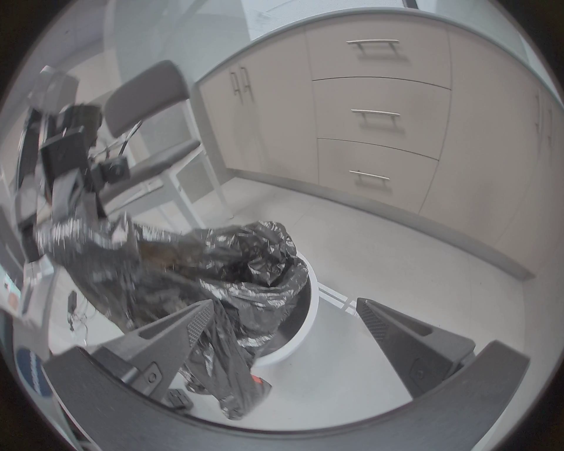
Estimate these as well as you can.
distance from camera to the spot at pixel [252, 218]?

The spot at pixel [252, 218] sits about 786 mm away.

What's nearer the camera in this picture, the spot at pixel [310, 171] or the spot at pixel [292, 267]?

Going with the spot at pixel [292, 267].

camera to the spot at pixel [344, 296] longer than camera to the spot at pixel [235, 157]? Write 1 for yes and 0 for no.

0

Range to the spot at pixel [205, 190]?

Somewhere near 1065 mm.

How far does the spot at pixel [309, 188] lie from the point of view of this shot?

Roughly 835 mm from the viewpoint.

